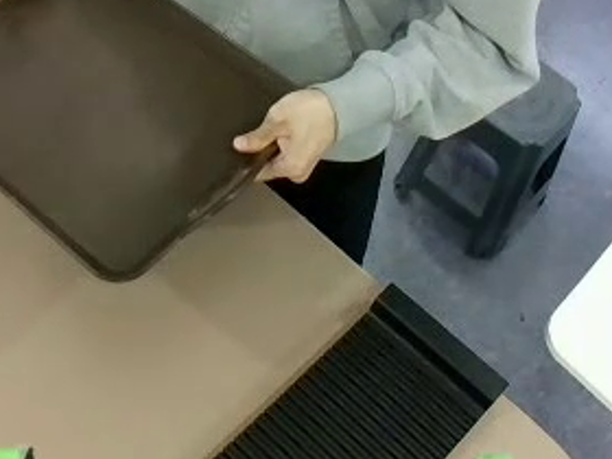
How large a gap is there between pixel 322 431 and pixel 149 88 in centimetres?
41.9

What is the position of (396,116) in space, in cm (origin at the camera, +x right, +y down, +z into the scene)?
(9.5, -11.7, 81.5)

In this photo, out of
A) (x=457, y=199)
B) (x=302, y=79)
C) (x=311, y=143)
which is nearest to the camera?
(x=311, y=143)

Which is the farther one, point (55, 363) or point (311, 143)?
point (55, 363)

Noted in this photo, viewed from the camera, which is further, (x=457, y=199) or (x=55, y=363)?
(x=457, y=199)

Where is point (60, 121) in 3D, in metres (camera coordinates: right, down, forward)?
(-0.262, -0.117, 0.814)

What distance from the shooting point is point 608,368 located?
0.923 metres

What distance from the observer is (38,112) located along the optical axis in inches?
32.05

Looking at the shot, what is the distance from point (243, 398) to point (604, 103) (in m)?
1.906

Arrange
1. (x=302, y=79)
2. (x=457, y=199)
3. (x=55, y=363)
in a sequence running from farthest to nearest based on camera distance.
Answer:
(x=457, y=199)
(x=302, y=79)
(x=55, y=363)

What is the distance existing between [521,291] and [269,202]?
46.97 inches

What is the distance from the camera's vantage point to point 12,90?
82.1cm

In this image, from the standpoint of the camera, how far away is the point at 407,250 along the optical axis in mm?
2031

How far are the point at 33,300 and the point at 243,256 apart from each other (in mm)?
257

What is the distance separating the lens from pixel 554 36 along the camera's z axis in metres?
2.488

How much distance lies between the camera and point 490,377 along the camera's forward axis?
866 millimetres

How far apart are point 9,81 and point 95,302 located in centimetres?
27.5

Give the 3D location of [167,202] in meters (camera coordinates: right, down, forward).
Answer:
(-0.139, -0.028, 0.783)

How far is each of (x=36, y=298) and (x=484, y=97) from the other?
0.563 m

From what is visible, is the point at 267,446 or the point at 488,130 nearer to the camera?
the point at 267,446

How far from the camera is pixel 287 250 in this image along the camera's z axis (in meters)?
0.958

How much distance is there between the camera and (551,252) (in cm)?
206.9

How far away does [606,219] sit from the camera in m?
2.138
